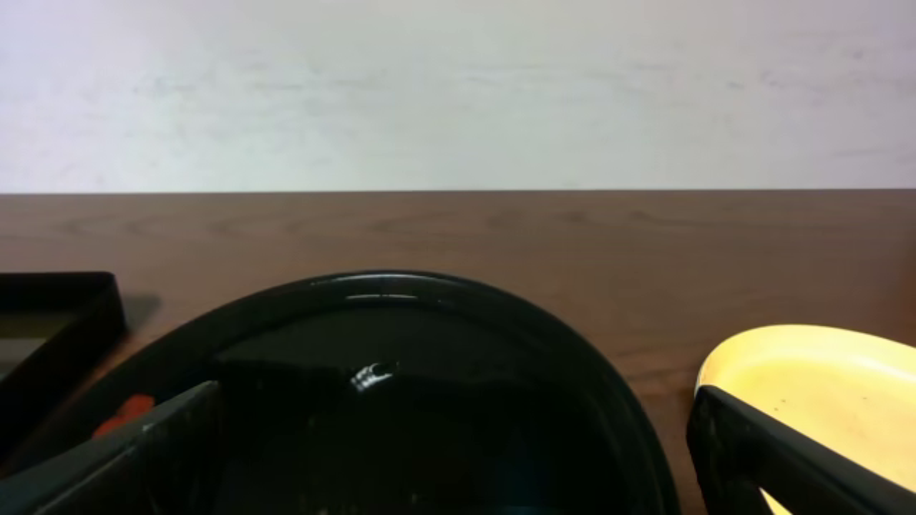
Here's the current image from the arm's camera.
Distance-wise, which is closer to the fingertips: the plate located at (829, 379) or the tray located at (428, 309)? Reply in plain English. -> Between the tray located at (428, 309) and the plate located at (829, 379), the end-of-arm tool is nearest to the tray.
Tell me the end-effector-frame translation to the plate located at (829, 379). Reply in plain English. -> The hand-frame displacement from the fingertips to the plate located at (829, 379) is 0.250 m to the right, 0.132 m down and 0.175 m forward.
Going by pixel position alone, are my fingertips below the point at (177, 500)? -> No.
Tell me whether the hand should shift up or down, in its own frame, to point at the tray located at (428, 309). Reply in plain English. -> In the gripper frame, pointing straight at the tray located at (428, 309) requires the gripper to move down.
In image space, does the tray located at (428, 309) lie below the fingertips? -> No.
